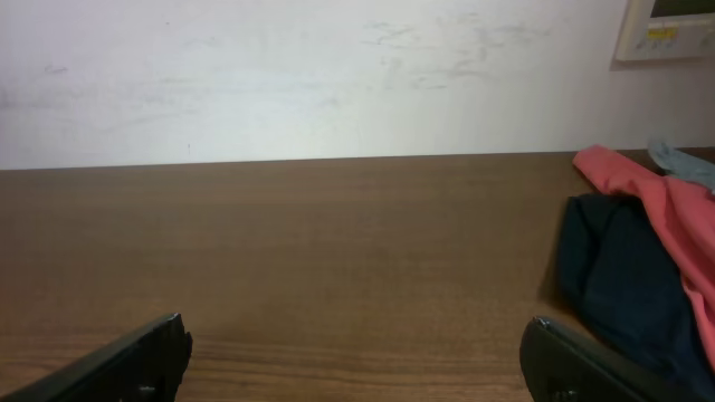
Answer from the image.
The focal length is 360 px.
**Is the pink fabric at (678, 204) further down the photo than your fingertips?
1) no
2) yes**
1

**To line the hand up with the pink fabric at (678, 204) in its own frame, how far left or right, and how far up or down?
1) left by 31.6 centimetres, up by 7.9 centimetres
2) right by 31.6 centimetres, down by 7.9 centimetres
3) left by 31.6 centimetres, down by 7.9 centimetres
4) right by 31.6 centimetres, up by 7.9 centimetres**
2

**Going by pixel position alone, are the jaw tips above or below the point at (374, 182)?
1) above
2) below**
2

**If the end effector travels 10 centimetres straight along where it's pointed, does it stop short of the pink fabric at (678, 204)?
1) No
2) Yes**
2

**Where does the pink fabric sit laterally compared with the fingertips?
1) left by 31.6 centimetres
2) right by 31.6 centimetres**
2

